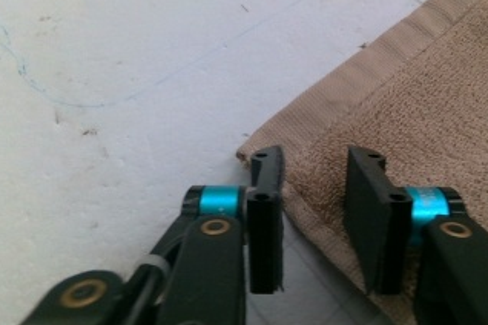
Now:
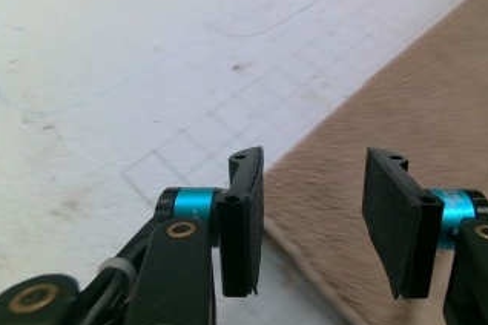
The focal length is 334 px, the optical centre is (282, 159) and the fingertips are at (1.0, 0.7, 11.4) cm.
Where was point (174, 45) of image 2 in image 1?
[270, 2]
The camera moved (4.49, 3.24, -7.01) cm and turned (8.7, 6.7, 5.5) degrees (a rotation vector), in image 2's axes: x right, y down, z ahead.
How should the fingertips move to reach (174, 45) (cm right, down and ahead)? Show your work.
Same point in image 1: (270, 2)
Lens distortion: small
With the camera's turn undone = (270, 2) rotated by (-8.7, -6.7, -5.5) degrees = (220, 62)
Disparity in x = 220 - 174 = 46 px
Pixels from centre = 220 - 282 = -62 px
Depth = (focal length * move right - pixels from centre * move ahead) / disparity = (334 * 4.49 - (-62) * (-7.01)) / 46 = (1499.66 - 434.62) / 46 = 1065.04 / 46 = 23.2 cm
Right of the camera = (x - centre x) * depth / focal length = (174 - 282) * 23.2 / 334 = -7.5 cm
Down from the camera = (y - centre y) * depth / focal length = (45 - 159) * 23.2 / 334 = -7.9 cm
From the fingertips = (right, down, depth) - fingertips = (-7.5, -7.9, 23.2) - (1.0, 0.7, 11.4) = (-8.5, -8.6, 11.8) cm
Between the fingers? no
